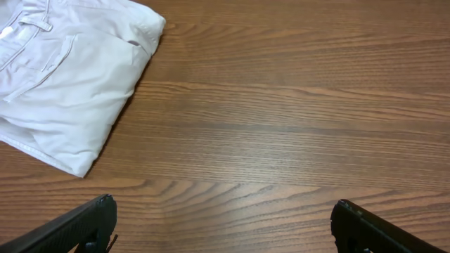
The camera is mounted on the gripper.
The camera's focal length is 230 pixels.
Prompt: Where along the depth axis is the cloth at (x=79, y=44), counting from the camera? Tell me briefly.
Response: I'd say 342mm.

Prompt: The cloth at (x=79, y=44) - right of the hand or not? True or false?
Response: False

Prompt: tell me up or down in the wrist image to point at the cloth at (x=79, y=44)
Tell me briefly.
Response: The answer is up.

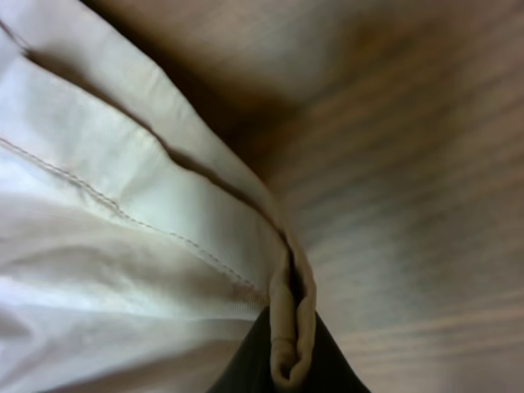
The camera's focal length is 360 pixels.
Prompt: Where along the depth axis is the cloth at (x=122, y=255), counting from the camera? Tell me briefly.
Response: I'd say 173mm.

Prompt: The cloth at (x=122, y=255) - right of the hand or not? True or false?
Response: False

